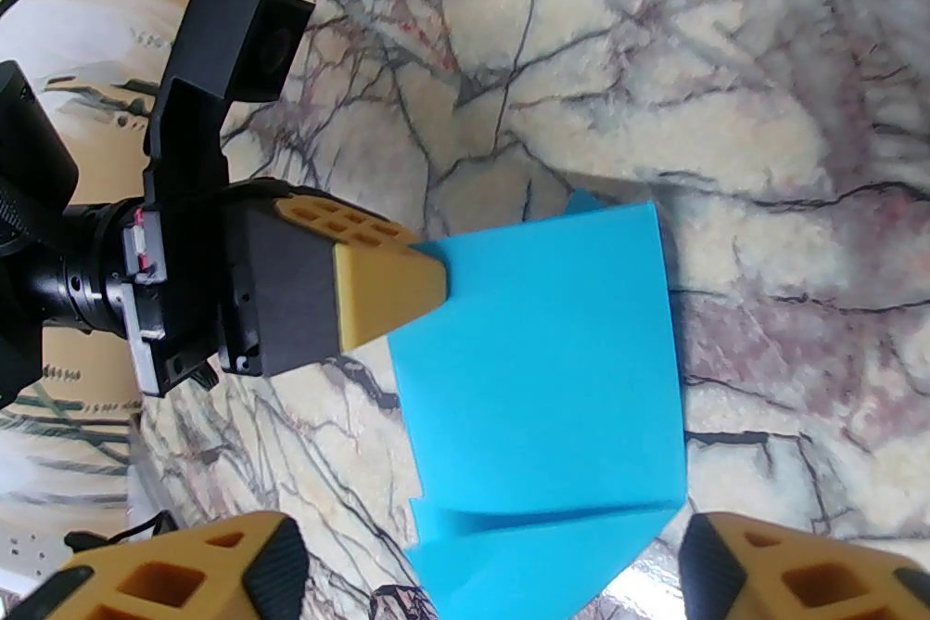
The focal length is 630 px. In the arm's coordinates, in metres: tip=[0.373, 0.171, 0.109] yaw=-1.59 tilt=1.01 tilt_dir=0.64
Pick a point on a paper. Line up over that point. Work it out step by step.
Paper: pixel (540, 384)
Spot straight below the gripper: (760, 462)
Gap right in the picture ≈ -0.068 m
Gap up in the picture ≈ 0.027 m
Picture right, in the arm's axes = (cos(yaw), sin(yaw)) = (cos(-1.59), sin(-1.59)) = (-0.019, -1.000)
Picture up, in the arm's axes = (-sin(yaw), cos(yaw)) = (1.000, -0.019)
Move = gap right × picture right + gap up × picture up = -0.068 × (-0.019, -1.000) + 0.027 × (1.000, -0.019) = (0.028, 0.067) m
Target = tip + move = (0.373, 0.171) + (0.028, 0.067) = (0.401, 0.238) m
Distance to move = √(0.028² + 0.067²) = 0.073 m
Lined up before moving (within 0.02 m)? 0.073 ≥ 0.02, so no
